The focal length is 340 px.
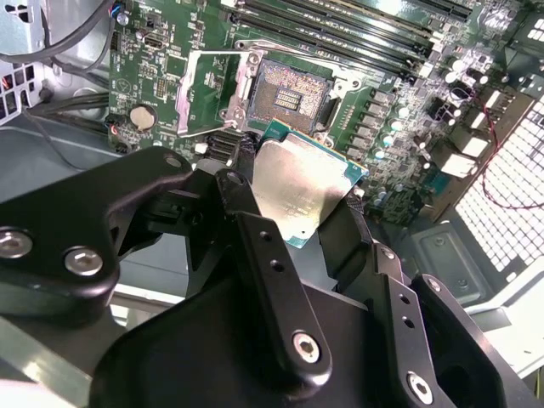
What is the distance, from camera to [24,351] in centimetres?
5.9

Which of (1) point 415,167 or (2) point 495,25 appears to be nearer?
(2) point 495,25

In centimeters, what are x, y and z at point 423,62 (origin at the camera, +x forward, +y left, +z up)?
(25.0, -11.5, 10.5)

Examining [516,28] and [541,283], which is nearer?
[541,283]

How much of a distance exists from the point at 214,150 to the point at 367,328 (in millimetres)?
242

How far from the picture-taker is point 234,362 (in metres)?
0.062

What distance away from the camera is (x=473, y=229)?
0.867 feet

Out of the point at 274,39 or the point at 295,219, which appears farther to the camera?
the point at 274,39

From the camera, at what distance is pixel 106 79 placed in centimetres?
28.8

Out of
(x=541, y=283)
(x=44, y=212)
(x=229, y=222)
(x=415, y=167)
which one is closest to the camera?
(x=44, y=212)

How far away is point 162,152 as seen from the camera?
0.105m

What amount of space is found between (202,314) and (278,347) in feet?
0.057

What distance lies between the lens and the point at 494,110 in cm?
26.2

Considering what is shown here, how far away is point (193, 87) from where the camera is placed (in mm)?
273

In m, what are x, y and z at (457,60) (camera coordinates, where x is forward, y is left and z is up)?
(0.250, -0.140, 0.106)

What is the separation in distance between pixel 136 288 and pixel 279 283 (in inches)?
5.79

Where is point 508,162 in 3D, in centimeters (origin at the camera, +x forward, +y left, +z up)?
(24.6, -17.6, 2.9)

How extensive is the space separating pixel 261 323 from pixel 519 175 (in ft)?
0.814

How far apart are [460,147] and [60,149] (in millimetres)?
333

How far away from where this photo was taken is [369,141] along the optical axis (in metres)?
0.296

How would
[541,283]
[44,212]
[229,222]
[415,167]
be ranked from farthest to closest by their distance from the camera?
[415,167]
[541,283]
[229,222]
[44,212]

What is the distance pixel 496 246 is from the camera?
0.238m

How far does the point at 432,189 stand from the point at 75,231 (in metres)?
0.317
